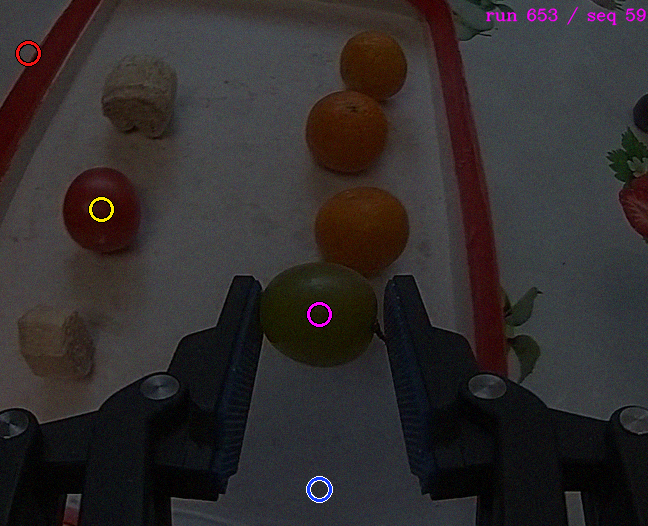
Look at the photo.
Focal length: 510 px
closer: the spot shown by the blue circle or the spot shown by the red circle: spot shown by the blue circle
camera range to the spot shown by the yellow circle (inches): 7
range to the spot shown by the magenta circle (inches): 5
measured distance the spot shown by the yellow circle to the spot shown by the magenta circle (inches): 4
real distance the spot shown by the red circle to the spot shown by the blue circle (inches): 10
